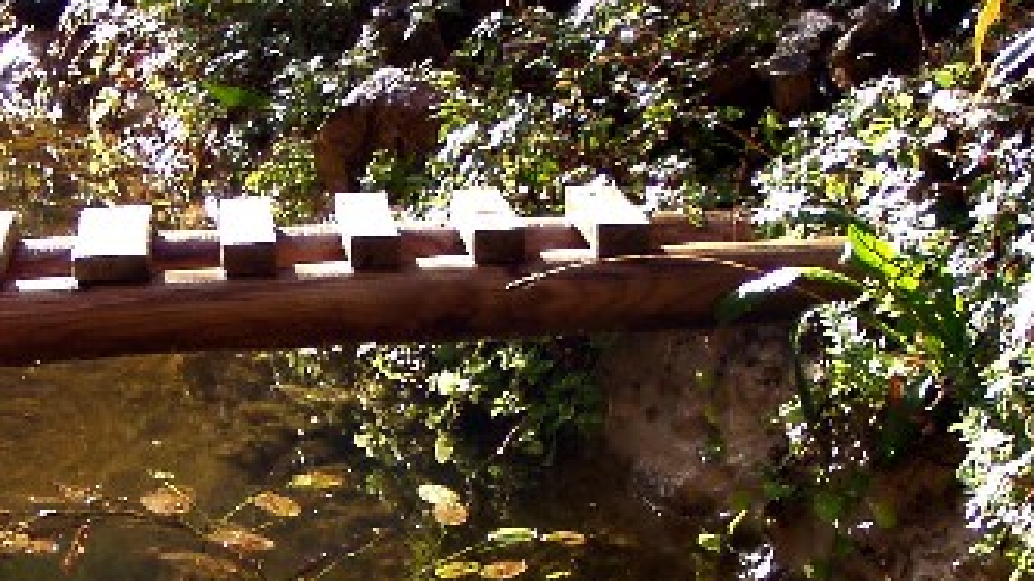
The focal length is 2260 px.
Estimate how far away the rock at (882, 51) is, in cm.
585.5
